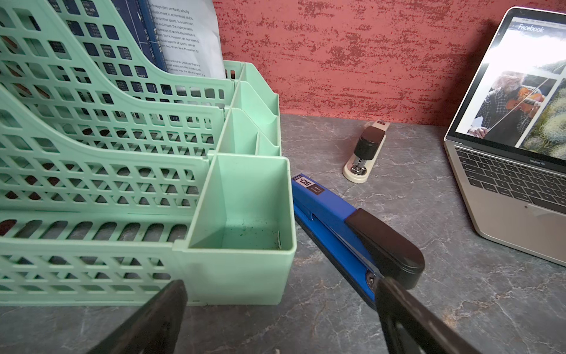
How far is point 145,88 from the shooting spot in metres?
0.29

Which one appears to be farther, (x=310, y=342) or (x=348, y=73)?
(x=348, y=73)

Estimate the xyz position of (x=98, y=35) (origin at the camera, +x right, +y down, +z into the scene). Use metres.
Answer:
(-0.230, -0.165, 0.249)

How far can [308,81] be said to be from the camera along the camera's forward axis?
1.342ft

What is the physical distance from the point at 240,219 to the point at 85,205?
0.16m

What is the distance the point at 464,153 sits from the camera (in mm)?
358

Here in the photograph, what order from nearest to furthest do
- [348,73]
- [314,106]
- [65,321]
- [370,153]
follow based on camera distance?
[65,321]
[370,153]
[348,73]
[314,106]

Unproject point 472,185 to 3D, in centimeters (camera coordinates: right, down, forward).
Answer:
(28.8, 1.4, 29.8)

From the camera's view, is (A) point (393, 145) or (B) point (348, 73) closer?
(A) point (393, 145)

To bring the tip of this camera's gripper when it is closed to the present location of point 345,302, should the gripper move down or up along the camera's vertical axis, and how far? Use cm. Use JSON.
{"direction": "down", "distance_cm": 5.8}

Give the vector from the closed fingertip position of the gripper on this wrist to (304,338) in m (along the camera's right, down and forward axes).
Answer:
(0.019, 0.073, 0.065)

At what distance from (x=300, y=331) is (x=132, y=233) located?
0.612 feet

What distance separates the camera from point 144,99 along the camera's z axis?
0.981 feet

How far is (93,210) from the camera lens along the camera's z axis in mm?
210

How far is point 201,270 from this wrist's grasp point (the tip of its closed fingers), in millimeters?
57

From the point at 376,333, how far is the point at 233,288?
126 mm

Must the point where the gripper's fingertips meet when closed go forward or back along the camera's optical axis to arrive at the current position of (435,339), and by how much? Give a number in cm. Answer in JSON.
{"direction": "back", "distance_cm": 3.4}

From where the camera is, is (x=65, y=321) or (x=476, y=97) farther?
(x=476, y=97)

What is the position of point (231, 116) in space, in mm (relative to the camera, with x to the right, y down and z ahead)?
(-56, -63, 225)

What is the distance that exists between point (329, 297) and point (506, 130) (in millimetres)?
439

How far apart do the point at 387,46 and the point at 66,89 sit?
0.48 metres

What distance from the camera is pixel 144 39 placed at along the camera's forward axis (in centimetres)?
25.4

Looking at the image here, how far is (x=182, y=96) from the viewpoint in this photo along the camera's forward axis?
0.977ft

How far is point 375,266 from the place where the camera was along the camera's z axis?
168 mm

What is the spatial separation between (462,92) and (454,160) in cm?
19.5

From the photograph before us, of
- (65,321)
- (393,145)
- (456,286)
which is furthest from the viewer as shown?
(393,145)

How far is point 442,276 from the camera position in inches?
8.07
